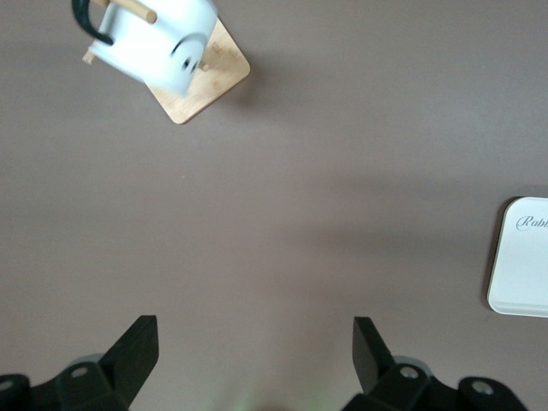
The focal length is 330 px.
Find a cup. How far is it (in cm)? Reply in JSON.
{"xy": [160, 53], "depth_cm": 26.9}
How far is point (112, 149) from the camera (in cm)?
58.4
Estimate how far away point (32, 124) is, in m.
0.580
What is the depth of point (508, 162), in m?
0.561
